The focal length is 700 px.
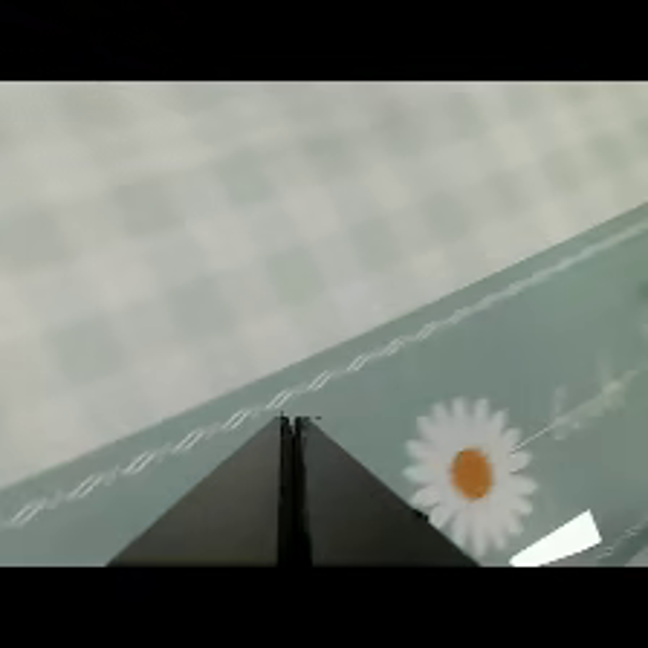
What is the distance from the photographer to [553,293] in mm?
601

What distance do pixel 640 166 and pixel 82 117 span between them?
543mm

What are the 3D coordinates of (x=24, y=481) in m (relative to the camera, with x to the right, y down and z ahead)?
(-0.154, 0.082, 0.386)

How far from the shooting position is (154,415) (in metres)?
0.43

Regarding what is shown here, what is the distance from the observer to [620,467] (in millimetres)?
589

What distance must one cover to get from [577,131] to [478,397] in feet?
1.00

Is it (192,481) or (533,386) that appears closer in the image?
(192,481)

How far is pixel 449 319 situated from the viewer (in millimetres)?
543

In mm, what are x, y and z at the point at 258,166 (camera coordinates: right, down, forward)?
(-31, -121, 497)

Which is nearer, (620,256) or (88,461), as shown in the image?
(88,461)

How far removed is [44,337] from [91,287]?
41mm

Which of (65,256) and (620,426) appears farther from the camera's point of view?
(620,426)

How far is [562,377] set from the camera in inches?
22.96

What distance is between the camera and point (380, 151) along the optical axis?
21.74 inches

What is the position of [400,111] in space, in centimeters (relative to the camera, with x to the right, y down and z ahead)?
(8.2, -18.5, 57.3)

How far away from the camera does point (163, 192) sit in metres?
0.46

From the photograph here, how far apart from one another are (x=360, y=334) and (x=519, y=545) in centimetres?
20.3

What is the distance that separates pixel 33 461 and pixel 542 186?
48.2 cm

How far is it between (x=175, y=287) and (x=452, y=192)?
0.847 feet

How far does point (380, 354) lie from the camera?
0.51 m

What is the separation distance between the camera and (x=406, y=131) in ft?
1.87
